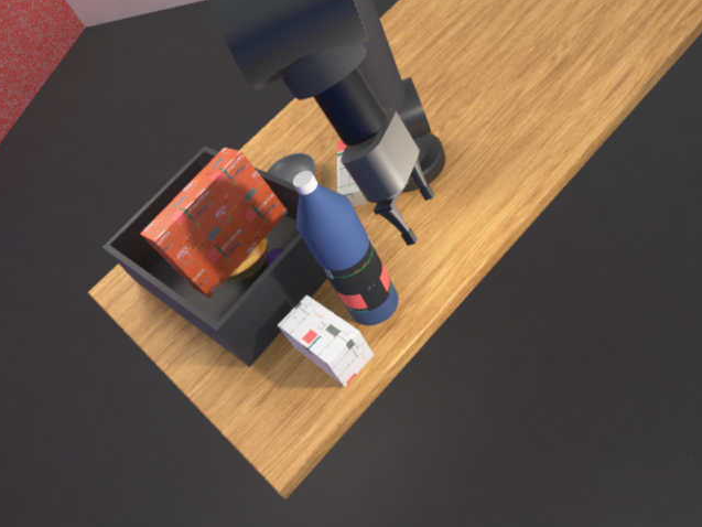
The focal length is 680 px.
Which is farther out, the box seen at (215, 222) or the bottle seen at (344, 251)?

the box

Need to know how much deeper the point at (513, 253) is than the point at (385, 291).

1.08 meters

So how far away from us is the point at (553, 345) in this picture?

1.94 meters

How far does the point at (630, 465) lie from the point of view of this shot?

1.68 meters

